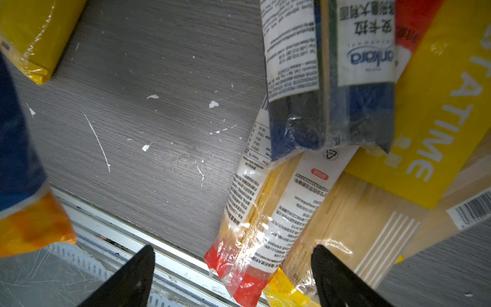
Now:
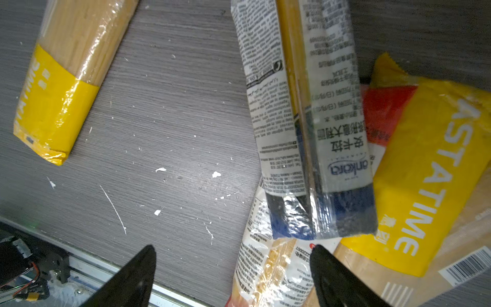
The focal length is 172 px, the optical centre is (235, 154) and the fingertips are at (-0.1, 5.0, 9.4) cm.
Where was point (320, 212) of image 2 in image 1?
[332, 111]
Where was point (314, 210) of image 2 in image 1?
[325, 109]
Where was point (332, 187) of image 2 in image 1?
[349, 79]
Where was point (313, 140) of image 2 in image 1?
[333, 20]
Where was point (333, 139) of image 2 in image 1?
[357, 19]
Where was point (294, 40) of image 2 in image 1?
out of view
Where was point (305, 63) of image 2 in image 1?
out of view
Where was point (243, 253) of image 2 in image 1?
[236, 185]
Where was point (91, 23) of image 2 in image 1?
out of view
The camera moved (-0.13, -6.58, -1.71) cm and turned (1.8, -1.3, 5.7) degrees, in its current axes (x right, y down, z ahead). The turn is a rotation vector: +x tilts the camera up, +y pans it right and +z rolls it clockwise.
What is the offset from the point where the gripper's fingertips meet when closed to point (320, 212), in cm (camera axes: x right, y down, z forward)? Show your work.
Same point in image 1: (332, 111)
Lens distortion: small
With the camera's turn undone = (332, 111) rotated by (-1.8, 1.3, -5.7) degrees = (332, 107)
Shift in y = 107 − 212 = -105 px
Pixels from centre = 107 − 154 = -47 px
Depth = (focal length × move down − pixels from centre × move ahead) / shift = (172 × (-6.58) − (-47) × (-1.71)) / (-105) = (-1131.76 − 80.37) / (-105) = -1212.13 / (-105) = 11.5 cm
Right of the camera ≈ 5.8 cm
Down from the camera ≈ 3.6 cm
Offset = (right, down, depth) − fingertips = (5.8, 3.6, 11.5) − (-0.1, 5.0, 9.4) = (5.9, -1.4, 2.1) cm
Between the fingers? no
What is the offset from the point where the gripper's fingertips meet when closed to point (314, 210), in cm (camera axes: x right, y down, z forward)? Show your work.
Same point in image 1: (325, 109)
Lens distortion: small
With the camera's turn undone = (325, 109) rotated by (-1.8, 1.3, -5.7) degrees = (325, 105)
Shift in y = 105 − 210 = -105 px
Pixels from centre = 105 − 154 = -49 px
Depth = (focal length × move down − pixels from centre × move ahead) / shift = (172 × (-6.58) − (-49) × (-1.71)) / (-105) = (-1131.76 − 83.79) / (-105) = -1215.55 / (-105) = 11.6 cm
Right of the camera ≈ 5.3 cm
Down from the camera ≈ 3.5 cm
Offset = (right, down, depth) − fingertips = (5.3, 3.5, 11.6) − (-0.1, 5.0, 9.4) = (5.4, -1.5, 2.2) cm
Between the fingers? no
